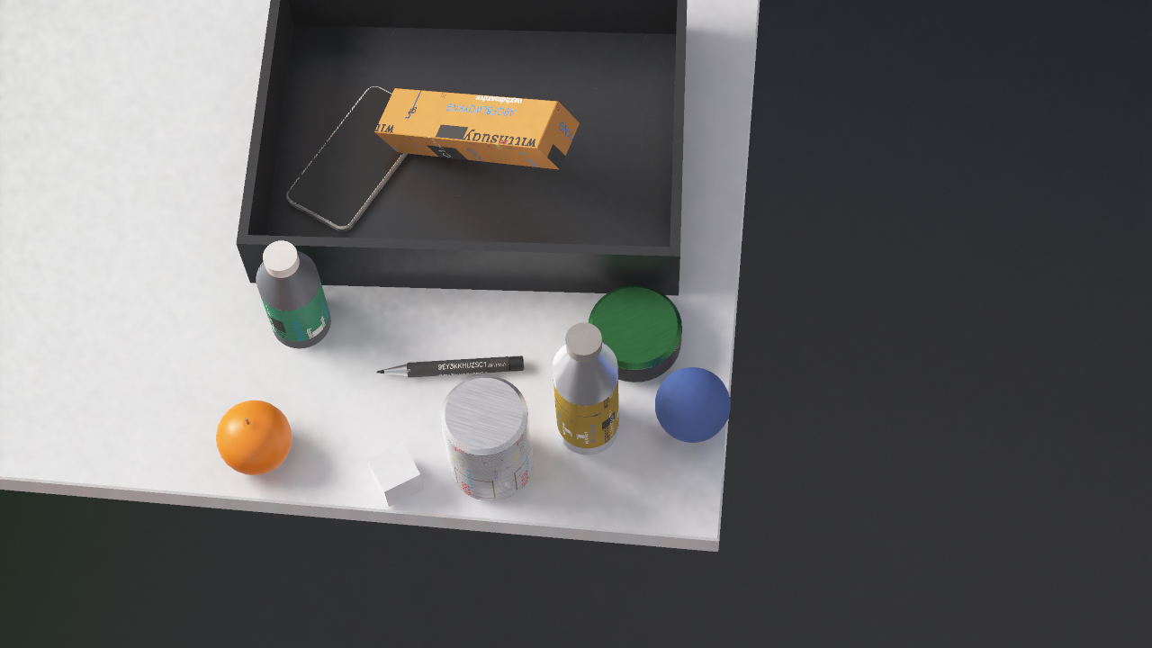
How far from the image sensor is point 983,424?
265.6 cm

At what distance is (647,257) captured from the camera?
1805 mm

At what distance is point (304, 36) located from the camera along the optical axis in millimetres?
2007

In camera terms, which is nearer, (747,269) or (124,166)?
(124,166)

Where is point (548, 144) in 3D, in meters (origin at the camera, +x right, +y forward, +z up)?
(-0.024, 1.791, 0.159)

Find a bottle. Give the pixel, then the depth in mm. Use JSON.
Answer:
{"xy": [292, 296], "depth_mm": 1771}

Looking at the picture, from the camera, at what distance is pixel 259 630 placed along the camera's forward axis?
2.553 meters

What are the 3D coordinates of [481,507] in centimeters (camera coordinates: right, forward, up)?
(-8.4, 177.7, -16.1)

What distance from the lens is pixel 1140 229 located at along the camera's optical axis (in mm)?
2782

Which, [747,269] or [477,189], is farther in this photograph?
[747,269]

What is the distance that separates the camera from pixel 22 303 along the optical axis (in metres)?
1.881

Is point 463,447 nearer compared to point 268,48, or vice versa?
point 463,447

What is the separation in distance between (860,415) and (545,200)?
887 mm

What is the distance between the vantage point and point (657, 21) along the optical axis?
1.978 metres

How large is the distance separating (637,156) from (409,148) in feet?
0.714

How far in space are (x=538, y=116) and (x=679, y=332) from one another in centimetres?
23.0

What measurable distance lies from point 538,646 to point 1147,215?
3.406ft

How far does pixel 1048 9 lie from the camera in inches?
116.25
